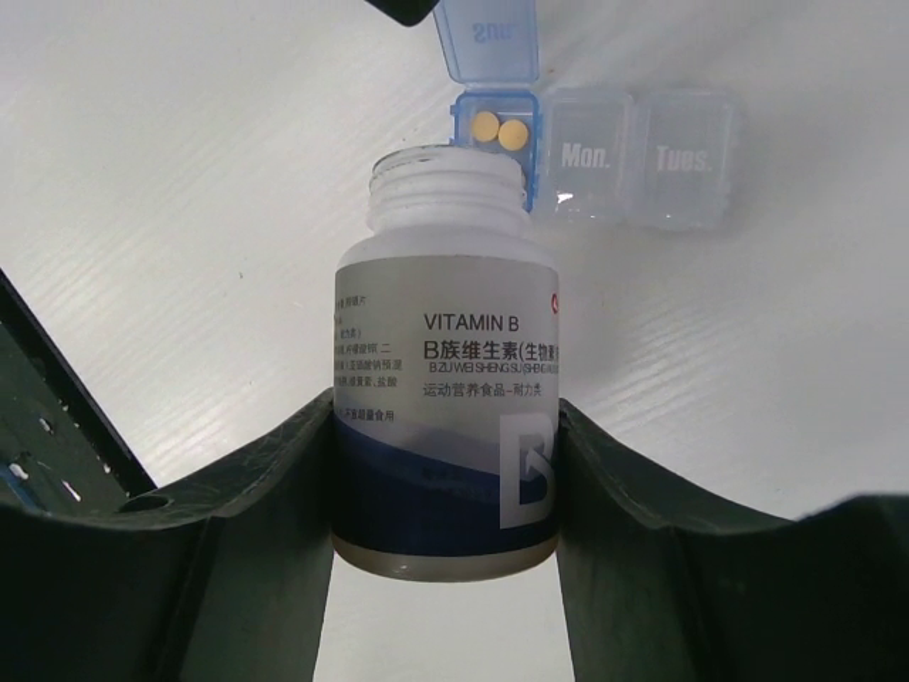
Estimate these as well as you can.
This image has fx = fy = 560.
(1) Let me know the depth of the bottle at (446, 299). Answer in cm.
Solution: Depth: 10.3 centimeters.
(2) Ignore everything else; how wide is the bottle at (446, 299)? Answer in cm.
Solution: I'd put it at 4.5 centimeters.
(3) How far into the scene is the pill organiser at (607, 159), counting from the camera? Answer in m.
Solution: The camera is 0.169 meters from the pill organiser at (607, 159).
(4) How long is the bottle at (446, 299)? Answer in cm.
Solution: close to 8.3 centimeters
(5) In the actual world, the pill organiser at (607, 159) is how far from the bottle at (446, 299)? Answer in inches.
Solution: Close to 3.7 inches.
